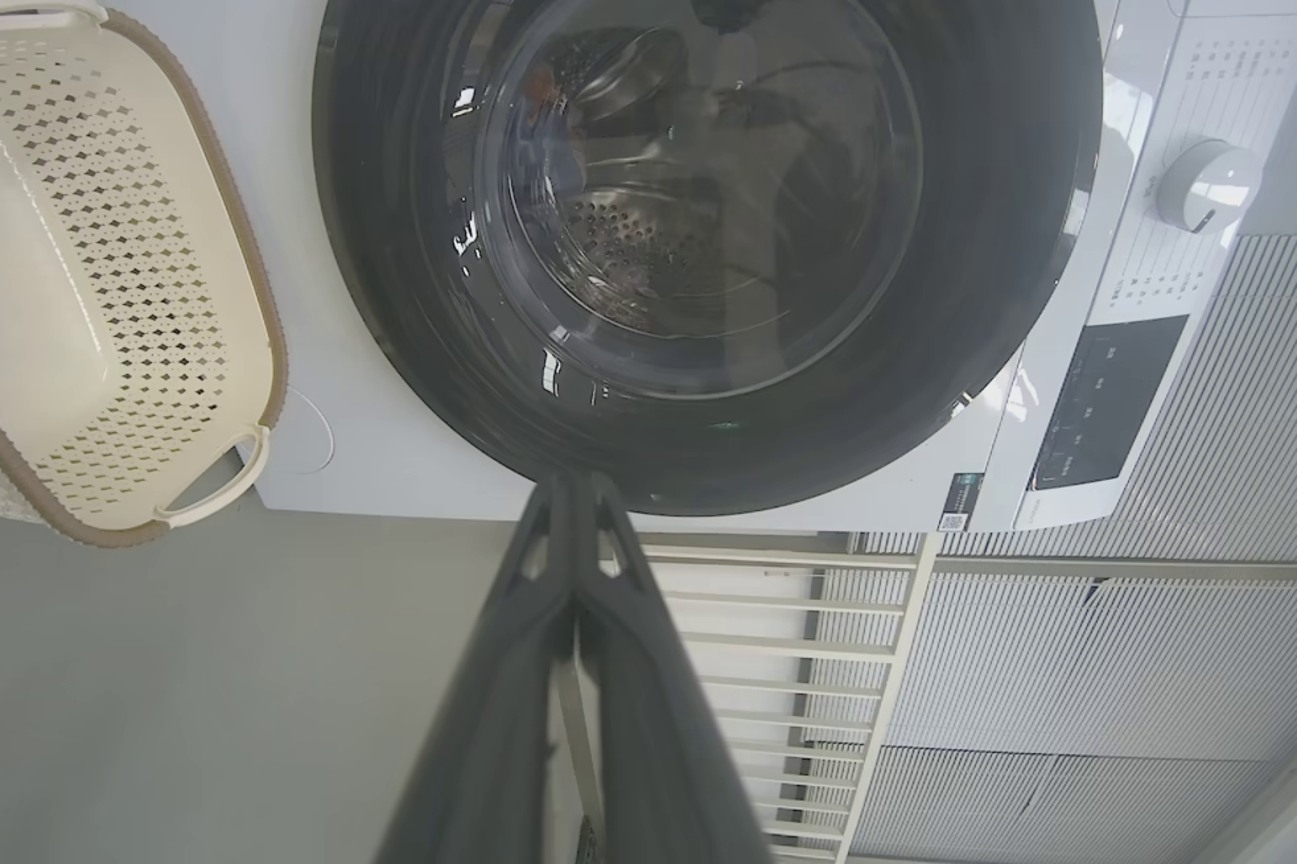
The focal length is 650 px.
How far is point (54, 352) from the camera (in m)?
0.454
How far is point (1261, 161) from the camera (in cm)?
34.3
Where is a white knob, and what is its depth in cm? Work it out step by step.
Location: (1206, 182)
Endpoints: (1171, 165), (1242, 206)
Apparent size = sqrt((1242 - 1171)**2 + (206 - 165)**2) = 82 px
Real size ~ 4.5 cm
Depth = focal length * real size / apparent size = 650 * 4.5 / 82 = 35.7 cm
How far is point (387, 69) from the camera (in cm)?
37.3
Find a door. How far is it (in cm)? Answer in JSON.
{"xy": [381, 245], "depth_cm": 42.3}
